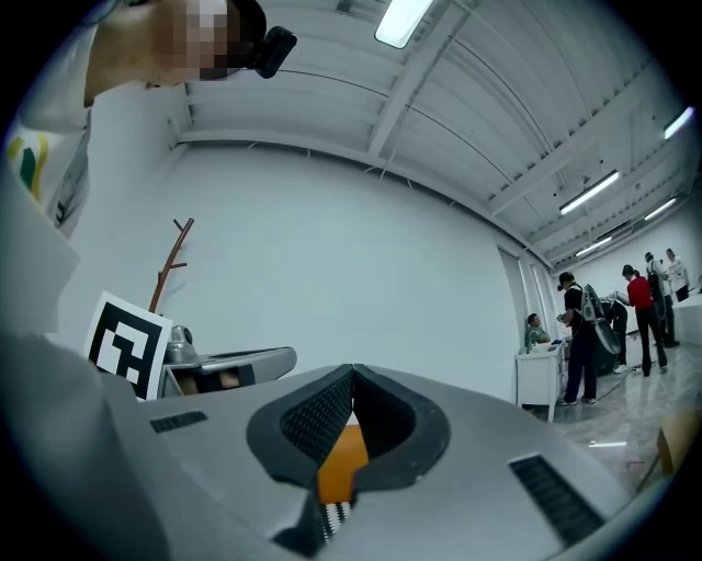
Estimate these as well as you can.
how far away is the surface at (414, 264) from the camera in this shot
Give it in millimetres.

1273 millimetres

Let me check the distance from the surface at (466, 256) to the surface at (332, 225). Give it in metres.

1.452 metres

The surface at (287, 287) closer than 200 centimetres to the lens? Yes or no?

yes

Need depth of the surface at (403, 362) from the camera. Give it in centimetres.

97.1 centimetres

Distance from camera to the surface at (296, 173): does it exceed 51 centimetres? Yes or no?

yes

